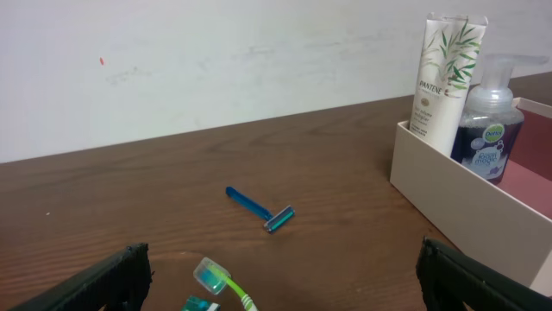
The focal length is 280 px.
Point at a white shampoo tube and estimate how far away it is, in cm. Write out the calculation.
Position in the image: (454, 33)
Edges: (418, 72), (468, 87)
Size in the image = √((468 - 418)² + (87 - 72)²) = 52 px
True size ≈ 5.1 cm
Depth = focal length · true size / size in the image = 280 · 5.1 / 52 = 27.5 cm
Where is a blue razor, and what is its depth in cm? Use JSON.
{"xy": [277, 220], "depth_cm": 33.7}
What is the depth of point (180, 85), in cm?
55.1
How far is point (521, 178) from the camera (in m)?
0.368
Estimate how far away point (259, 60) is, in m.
0.555
